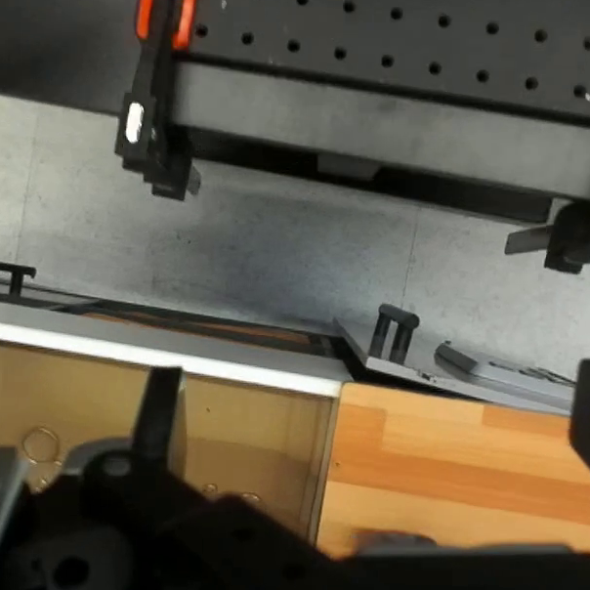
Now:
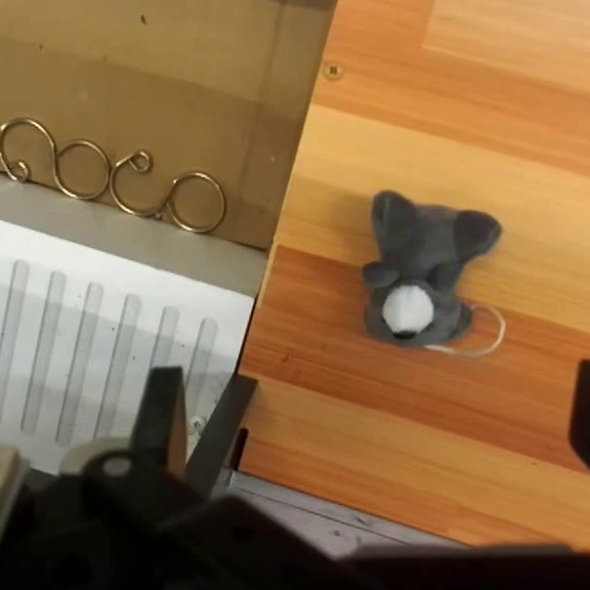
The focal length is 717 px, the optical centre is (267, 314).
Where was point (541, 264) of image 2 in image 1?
hidden
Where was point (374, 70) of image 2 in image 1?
[364, 474]
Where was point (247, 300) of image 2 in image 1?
out of view
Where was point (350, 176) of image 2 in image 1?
[359, 529]
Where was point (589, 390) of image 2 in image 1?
on the gripper
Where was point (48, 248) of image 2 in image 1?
hidden
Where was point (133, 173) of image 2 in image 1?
hidden
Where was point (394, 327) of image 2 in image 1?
out of view
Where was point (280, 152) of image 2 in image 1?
[301, 485]
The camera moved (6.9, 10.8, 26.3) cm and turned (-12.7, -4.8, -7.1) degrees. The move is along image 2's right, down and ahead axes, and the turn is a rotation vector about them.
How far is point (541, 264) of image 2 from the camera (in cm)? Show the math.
Match in image 1: hidden, so can't triangulate
Estimated depth ≈ 28.9 cm
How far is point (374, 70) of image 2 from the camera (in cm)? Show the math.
Match in image 1: (364, 474)
Lens distortion: small
Without the rotation = (364, 474) rotated by (12.7, 4.8, 7.1) degrees = (412, 328)
Shift in y = 328 - 70 = 258 px
Pixels from centre = 328 - 314 = 14 px
Depth = (focal length * move down - pixels from centre * move ahead) / shift = (717 * 10.8 - 14 * 26.3) / 258 = (7743.6 - 368.2) / 258 = 7375.4 / 258 = 28.6 cm
